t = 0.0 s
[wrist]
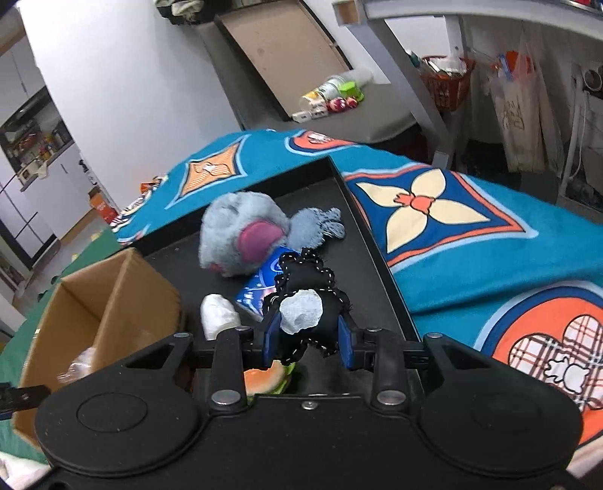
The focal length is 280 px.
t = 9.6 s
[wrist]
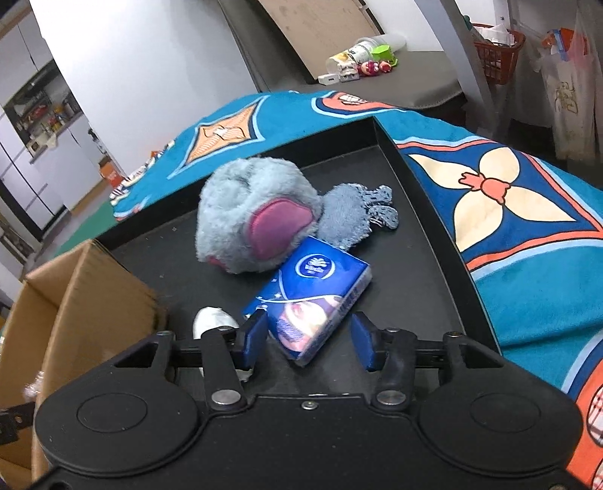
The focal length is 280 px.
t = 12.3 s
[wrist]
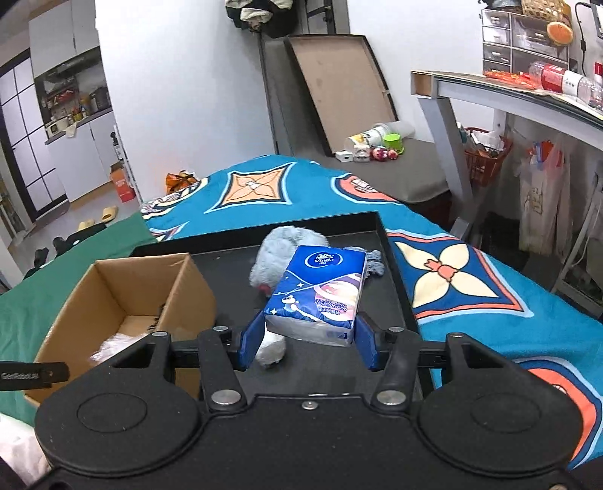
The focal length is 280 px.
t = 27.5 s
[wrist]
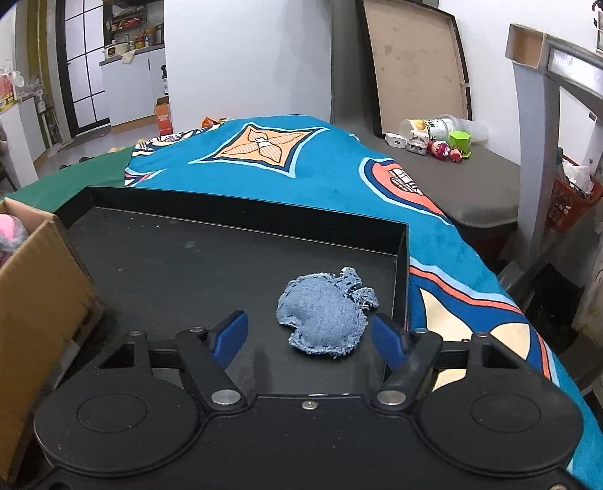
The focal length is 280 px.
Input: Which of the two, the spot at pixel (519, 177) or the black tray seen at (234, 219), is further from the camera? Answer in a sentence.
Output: The spot at pixel (519, 177) is farther.
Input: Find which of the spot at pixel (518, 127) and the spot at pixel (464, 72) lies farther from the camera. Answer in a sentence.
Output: The spot at pixel (464, 72) is further away.
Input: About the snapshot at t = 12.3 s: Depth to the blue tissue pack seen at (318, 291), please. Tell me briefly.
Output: 0.136 m.
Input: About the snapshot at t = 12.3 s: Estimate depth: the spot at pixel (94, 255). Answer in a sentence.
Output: The depth is 0.467 m.
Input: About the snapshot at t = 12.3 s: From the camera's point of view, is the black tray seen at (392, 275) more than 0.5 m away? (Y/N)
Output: N
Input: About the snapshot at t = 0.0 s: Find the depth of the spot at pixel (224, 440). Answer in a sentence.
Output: Its depth is about 0.043 m.
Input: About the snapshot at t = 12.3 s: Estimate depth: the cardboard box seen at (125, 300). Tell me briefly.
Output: Depth: 0.291 m.
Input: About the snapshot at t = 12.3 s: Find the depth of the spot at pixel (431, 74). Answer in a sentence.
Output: I'd estimate 0.303 m.
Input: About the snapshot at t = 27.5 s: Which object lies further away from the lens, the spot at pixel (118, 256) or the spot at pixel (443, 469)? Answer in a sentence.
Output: The farther one is the spot at pixel (118, 256).
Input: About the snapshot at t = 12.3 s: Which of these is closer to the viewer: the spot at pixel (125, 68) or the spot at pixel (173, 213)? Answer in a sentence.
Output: The spot at pixel (173, 213) is nearer.
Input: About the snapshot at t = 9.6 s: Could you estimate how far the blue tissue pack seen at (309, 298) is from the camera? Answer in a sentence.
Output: The camera is 0.154 m from the blue tissue pack seen at (309, 298).
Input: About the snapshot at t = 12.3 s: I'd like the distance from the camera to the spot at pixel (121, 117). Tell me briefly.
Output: Looks like 1.101 m.
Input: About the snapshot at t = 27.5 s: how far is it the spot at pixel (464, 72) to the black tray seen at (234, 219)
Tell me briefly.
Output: Somewhere around 0.770 m.
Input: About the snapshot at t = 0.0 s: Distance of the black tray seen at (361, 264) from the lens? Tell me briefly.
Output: 0.244 m, roughly.
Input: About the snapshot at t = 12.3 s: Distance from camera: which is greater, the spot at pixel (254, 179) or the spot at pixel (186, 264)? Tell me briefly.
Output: The spot at pixel (254, 179), by depth.
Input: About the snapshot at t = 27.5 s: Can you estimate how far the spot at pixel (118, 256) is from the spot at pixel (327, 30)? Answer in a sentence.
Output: It comes to 1.478 m.
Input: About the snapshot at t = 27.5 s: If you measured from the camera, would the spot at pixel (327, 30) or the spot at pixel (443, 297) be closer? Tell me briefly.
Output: Going with the spot at pixel (443, 297).
